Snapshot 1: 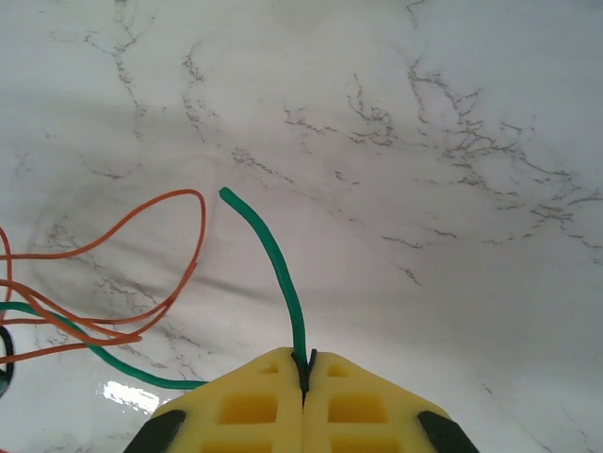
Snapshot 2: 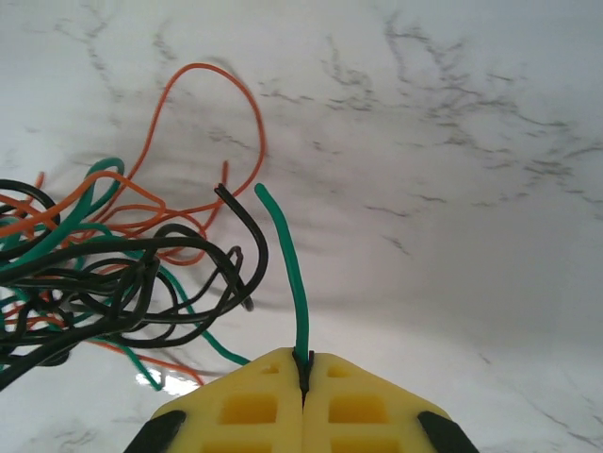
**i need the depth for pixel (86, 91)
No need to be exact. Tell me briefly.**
Close to 17 centimeters.

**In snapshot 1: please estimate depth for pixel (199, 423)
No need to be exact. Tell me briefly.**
Maybe 6 centimeters.

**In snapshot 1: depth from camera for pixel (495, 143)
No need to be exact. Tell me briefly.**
15 centimeters or so.

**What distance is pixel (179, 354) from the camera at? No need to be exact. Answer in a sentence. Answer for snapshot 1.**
It's 16 centimeters away.

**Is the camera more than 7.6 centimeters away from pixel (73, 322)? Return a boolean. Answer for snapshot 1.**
true

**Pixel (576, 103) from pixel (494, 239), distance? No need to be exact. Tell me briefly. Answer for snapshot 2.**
About 6 centimeters apart.

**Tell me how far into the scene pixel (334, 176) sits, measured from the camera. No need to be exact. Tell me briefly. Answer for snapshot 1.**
Close to 16 centimeters.

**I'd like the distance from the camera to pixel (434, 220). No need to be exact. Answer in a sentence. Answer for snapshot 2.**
Pixel (434, 220) sits about 14 centimeters away.

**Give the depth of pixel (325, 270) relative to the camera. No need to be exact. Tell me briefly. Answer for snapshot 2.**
Maybe 15 centimeters.

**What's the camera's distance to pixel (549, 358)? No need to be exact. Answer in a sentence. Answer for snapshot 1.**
Pixel (549, 358) sits about 14 centimeters away.

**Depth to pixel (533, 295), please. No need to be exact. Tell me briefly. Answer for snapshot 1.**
Close to 14 centimeters.

